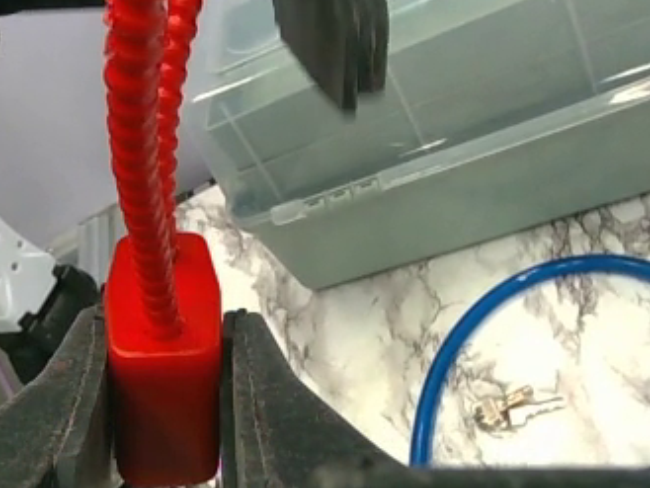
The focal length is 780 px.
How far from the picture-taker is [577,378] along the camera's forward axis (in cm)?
51.3

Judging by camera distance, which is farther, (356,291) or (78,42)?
(78,42)

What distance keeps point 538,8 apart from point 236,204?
0.248m

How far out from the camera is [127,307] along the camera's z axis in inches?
4.63

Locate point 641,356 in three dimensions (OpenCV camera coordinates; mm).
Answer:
(192, 69, 506)

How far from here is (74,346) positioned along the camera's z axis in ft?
0.382

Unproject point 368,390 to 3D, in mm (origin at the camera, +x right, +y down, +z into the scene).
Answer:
(30, 105, 573)

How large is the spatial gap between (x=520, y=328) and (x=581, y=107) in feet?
0.504

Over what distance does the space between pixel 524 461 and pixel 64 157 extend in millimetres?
592

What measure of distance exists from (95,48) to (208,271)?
2.340 feet

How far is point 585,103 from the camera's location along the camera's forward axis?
50.6 cm

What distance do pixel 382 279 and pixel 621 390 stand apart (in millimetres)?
205

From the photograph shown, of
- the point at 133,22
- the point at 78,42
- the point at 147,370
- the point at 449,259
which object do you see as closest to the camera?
the point at 133,22

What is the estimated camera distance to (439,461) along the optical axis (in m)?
0.513

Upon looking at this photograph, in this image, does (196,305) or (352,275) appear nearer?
(196,305)

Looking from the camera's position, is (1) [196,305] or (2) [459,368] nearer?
(1) [196,305]

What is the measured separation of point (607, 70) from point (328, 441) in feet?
1.530

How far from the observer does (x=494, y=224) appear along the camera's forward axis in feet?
1.961

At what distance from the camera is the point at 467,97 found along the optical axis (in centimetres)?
51.3

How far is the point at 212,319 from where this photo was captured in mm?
119

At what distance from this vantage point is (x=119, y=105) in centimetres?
8.0

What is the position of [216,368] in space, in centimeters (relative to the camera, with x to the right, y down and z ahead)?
(-1.6, 1.8, 11.4)

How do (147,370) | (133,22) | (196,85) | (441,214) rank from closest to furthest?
(133,22) → (147,370) → (196,85) → (441,214)
